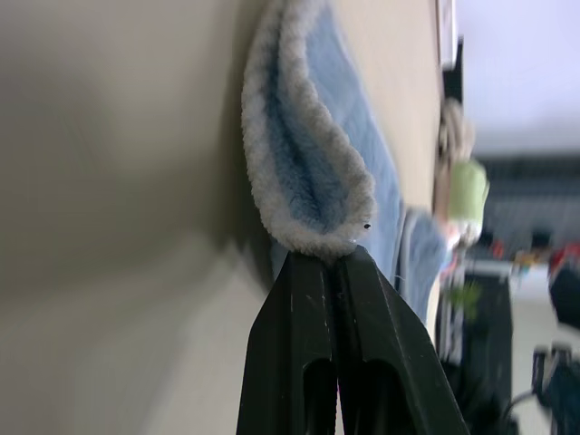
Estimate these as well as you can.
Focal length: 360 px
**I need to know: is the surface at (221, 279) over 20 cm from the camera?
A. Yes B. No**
B

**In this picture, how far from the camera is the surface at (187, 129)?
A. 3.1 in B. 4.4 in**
A

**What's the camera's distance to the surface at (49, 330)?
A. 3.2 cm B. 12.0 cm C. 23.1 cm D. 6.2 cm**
D

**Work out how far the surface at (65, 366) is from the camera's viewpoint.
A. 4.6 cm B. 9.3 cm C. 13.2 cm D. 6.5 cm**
D

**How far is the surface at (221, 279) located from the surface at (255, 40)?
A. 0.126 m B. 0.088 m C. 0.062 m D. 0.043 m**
C

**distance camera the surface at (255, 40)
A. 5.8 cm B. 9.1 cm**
B

